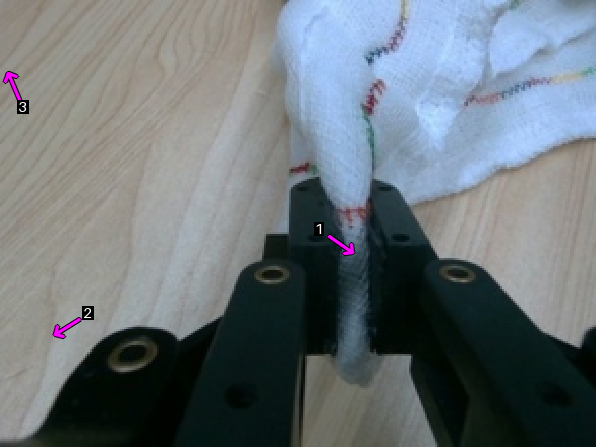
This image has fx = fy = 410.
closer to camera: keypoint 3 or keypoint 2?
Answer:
keypoint 2
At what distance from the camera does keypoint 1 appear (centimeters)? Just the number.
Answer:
9.6
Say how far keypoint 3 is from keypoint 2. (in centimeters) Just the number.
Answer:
11.9
